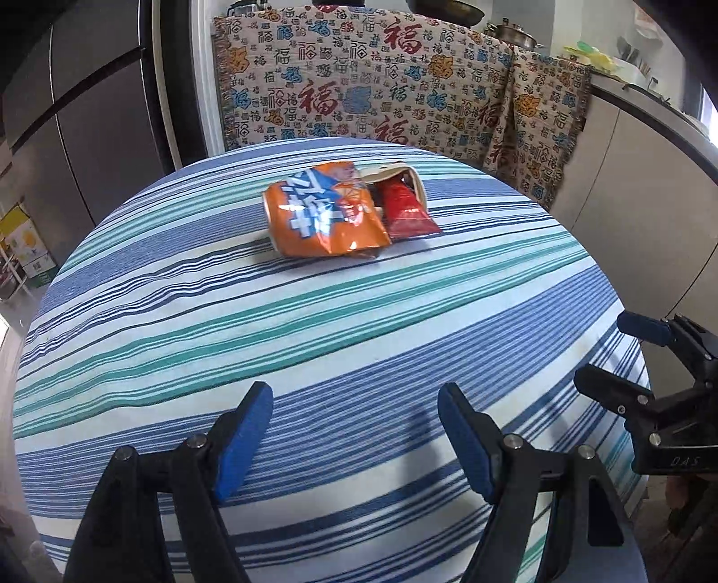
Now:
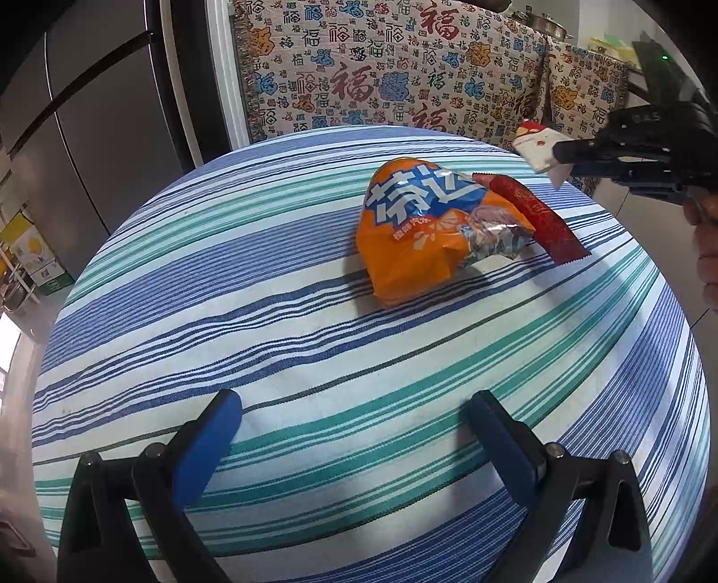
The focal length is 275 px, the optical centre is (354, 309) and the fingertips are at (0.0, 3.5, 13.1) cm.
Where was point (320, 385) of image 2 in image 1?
[191, 308]
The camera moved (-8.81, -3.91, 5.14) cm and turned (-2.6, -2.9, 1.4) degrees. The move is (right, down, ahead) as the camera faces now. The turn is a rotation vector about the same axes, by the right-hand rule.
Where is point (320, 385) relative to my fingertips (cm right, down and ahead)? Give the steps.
Same point in image 1: (191, 308)
Lens distortion: too large to triangulate
Depth by eye ~ 11.9 cm
Right of the camera = (x - centre x) * depth / focal length = (320 - 354) * 11.9 / 275 = -1.5 cm
Down from the camera = (y - centre y) * depth / focal length = (385 - 309) * 11.9 / 275 = 3.3 cm
From the fingertips = (right, down, depth) - fingertips = (-1.5, 3.3, 11.9) - (0.0, 3.5, 13.1) = (-1.5, -0.2, -1.2) cm
Between the fingers? yes
